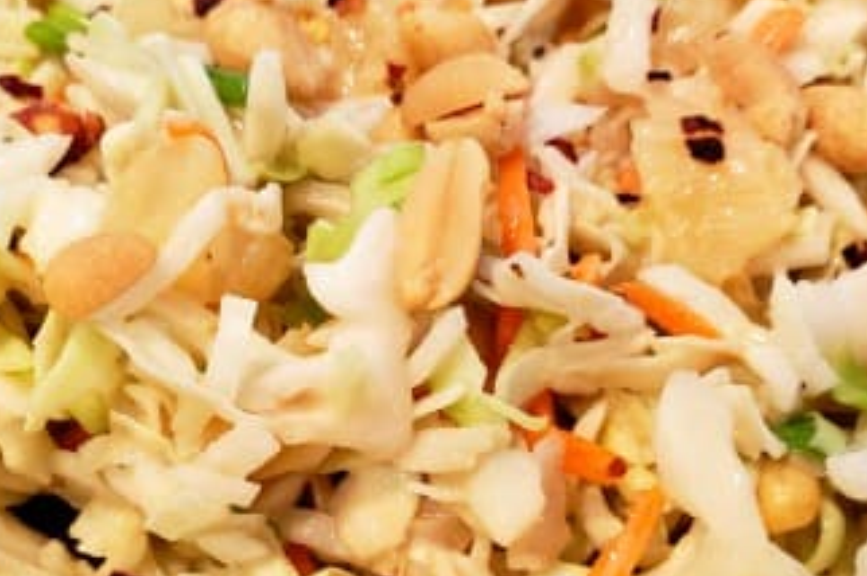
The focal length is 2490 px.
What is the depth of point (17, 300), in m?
0.232
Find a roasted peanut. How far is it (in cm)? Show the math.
Location: (442, 227)
Edge pixels: (424, 308), (461, 141)
Apparent size = sqrt((461 - 424)^2 + (308 - 141)^2) = 171 px
Real size: about 1.5 cm
Distance from the camera = focal length * real size / apparent size = 2490 * 1.5 / 171 = 21.8 cm
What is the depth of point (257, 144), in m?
0.233
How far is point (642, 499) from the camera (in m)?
0.224
